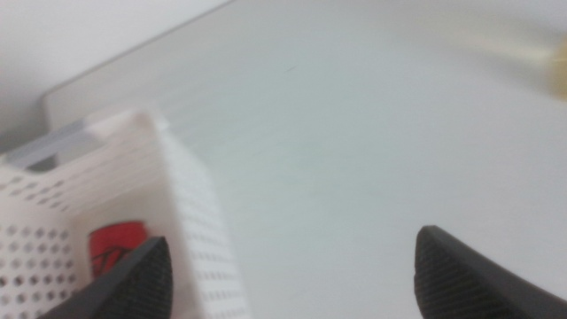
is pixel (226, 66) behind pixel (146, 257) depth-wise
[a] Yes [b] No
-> a
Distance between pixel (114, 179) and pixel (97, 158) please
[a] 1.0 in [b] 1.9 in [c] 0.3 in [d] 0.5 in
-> b
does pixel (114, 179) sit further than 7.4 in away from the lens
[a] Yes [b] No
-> a
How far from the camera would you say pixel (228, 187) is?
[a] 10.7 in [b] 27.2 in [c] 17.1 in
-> c
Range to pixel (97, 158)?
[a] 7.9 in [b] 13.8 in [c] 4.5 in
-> b
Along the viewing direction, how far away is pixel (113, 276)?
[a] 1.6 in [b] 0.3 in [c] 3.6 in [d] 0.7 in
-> c
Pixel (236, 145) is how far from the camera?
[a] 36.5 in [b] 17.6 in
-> b
